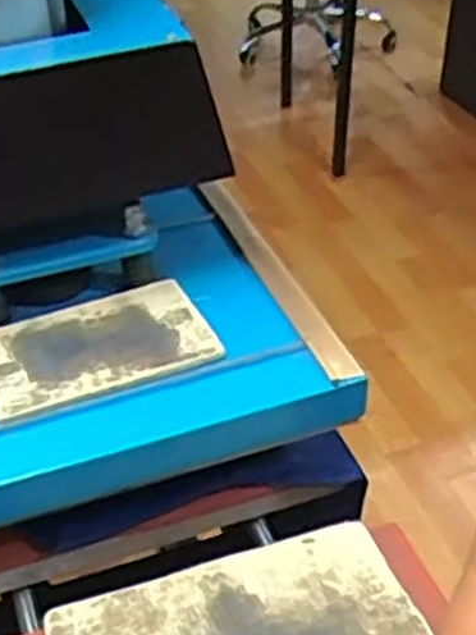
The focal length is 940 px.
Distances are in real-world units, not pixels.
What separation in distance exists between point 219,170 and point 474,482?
3.763 ft

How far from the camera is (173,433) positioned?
72.2 centimetres

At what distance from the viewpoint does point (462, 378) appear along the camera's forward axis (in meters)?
1.974

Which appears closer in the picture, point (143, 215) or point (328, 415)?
point (328, 415)

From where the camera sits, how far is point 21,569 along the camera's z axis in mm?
756

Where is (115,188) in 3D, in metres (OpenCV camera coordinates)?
(-0.100, -0.104, 0.774)

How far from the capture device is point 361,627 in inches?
27.04

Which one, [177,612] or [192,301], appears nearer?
[177,612]

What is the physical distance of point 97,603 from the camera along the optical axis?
705 millimetres

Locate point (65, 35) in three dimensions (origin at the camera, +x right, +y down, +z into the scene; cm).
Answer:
(-13.5, -21.9, 75.0)

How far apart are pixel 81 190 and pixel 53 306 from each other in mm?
138

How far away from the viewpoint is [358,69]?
278.6 centimetres

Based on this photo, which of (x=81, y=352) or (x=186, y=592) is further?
(x=81, y=352)

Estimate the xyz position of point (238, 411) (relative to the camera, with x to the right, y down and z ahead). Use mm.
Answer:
(0, 75, 734)

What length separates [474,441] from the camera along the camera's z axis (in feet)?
5.986

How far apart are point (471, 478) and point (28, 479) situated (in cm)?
124.0

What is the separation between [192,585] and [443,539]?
1.132m

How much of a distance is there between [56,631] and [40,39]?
1.560ft

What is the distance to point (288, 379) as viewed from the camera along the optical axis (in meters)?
0.756

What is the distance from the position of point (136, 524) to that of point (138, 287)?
21.9 centimetres

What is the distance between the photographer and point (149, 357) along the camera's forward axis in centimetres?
77.9
